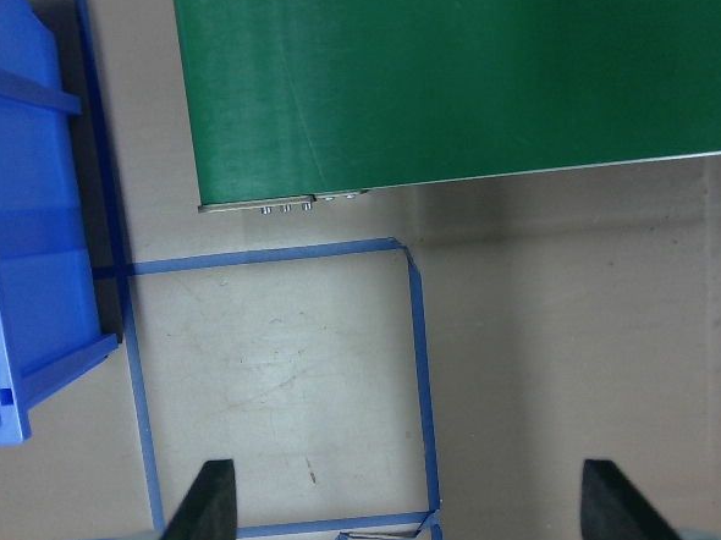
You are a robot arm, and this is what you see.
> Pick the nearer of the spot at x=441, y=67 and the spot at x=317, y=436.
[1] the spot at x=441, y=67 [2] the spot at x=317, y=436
1
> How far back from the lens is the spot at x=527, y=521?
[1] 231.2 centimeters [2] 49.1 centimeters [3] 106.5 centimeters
2
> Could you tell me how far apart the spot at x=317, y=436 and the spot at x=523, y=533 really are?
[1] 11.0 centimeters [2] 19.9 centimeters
2
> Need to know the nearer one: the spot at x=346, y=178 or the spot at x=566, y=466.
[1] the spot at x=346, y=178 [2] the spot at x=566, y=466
1
